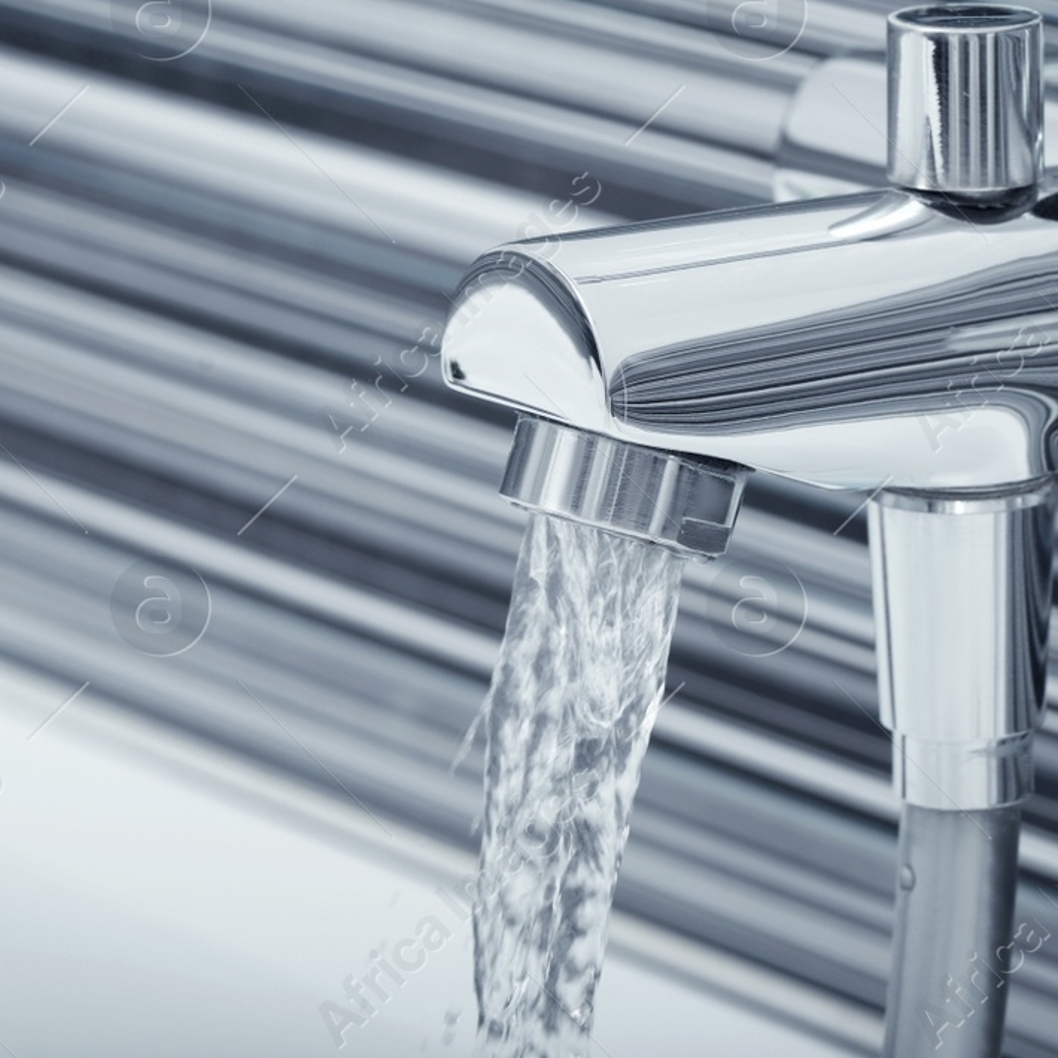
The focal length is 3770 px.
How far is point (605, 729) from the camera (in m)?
0.510
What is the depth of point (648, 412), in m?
0.453
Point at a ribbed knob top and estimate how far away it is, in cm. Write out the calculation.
Location: (966, 99)
Edges: (966, 197), (967, 6)
Span in the image = sqrt((967 - 966)^2 + (197 - 6)^2) = 191 px
Physical span: about 2.4 cm
Distance = focal length * physical span / span in the image = 3770 * 2.4 / 191 = 47.4 cm
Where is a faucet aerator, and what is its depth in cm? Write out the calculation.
Location: (625, 488)
Edges: (510, 459), (739, 516)
Span in the image = sqrt((739 - 510)^2 + (516 - 459)^2) = 236 px
Physical span: about 2.9 cm
Distance = focal length * physical span / span in the image = 3770 * 2.9 / 236 = 46.3 cm
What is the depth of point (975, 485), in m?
0.481
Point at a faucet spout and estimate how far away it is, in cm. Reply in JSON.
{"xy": [900, 328], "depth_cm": 46.4}
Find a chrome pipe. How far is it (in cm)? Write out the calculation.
Location: (963, 640)
Edges: (960, 809), (966, 496)
Span in the image = sqrt((966 - 960)^2 + (809 - 496)^2) = 313 px
Physical span: about 4.2 cm
Distance = focal length * physical span / span in the image = 3770 * 4.2 / 313 = 50.6 cm
